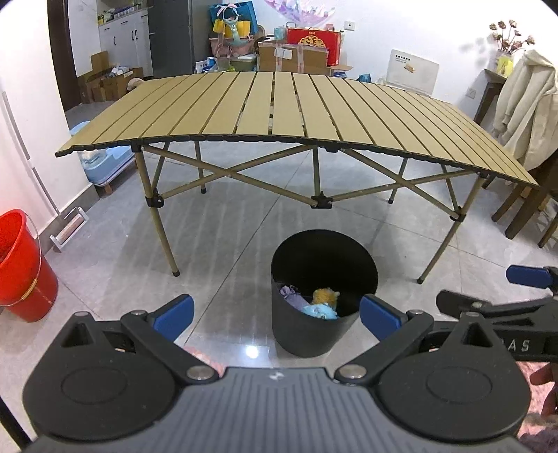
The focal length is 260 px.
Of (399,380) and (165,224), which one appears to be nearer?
(399,380)

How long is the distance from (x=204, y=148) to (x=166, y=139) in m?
1.01

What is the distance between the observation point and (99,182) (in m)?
0.99

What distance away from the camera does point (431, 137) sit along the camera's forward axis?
1.566 feet

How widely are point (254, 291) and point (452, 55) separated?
2380mm

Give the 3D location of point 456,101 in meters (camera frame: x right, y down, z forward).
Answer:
(1.586, -1.170, 1.701)

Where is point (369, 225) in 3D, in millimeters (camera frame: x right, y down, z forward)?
(360, -28, 987)

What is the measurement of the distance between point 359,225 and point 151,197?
0.75m

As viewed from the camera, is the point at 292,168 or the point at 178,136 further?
the point at 292,168

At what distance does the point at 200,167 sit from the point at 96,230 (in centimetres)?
73.2

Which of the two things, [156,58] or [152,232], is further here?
[156,58]

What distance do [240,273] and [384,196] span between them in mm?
745

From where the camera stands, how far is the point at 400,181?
20.32 inches

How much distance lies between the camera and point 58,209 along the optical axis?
2.687 ft

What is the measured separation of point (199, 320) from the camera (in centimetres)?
69.1

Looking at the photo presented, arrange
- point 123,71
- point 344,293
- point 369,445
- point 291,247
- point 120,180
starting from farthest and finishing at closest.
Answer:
1. point 123,71
2. point 120,180
3. point 344,293
4. point 291,247
5. point 369,445

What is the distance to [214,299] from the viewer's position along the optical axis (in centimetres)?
73.9

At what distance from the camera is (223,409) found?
0.150 ft

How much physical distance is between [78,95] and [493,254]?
13.786 feet

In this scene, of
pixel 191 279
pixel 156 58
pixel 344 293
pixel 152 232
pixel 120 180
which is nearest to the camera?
pixel 344 293

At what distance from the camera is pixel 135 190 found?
108.5 cm

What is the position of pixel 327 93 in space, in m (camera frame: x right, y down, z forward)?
(0.132, -0.368, 0.613)

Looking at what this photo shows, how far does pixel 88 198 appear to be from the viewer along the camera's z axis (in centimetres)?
96.7
